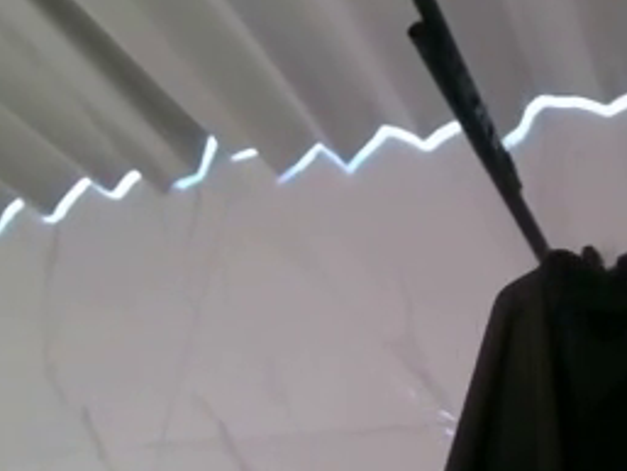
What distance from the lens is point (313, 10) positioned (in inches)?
63.76

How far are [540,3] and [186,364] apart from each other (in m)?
1.03

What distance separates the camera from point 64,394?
1.88 metres

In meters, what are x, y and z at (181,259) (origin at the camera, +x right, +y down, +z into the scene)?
(-0.290, 0.062, 1.943)

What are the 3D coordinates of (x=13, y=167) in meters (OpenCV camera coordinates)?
(-0.730, -0.162, 2.224)

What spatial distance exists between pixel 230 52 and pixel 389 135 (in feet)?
1.23

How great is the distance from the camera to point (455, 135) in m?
1.72

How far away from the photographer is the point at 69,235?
2200 millimetres

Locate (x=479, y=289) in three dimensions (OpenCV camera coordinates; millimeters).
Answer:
(317, 102, 1480)

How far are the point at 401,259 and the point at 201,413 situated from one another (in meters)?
0.51

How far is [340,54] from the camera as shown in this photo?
1691mm

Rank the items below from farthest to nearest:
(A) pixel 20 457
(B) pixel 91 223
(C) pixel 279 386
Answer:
1. (B) pixel 91 223
2. (A) pixel 20 457
3. (C) pixel 279 386

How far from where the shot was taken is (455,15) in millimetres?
1493

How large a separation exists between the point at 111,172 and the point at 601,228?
1.28 meters

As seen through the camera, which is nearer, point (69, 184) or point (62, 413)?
point (62, 413)

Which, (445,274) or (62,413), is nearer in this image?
(445,274)

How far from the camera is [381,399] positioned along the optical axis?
1.46 metres

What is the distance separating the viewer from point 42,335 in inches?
80.06

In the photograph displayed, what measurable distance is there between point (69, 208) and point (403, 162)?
0.96 m

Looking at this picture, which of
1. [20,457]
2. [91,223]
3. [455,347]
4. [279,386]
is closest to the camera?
[455,347]

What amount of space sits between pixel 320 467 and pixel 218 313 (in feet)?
1.57

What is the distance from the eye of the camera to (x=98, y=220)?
2172 millimetres

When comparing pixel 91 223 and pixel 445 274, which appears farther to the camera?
pixel 91 223
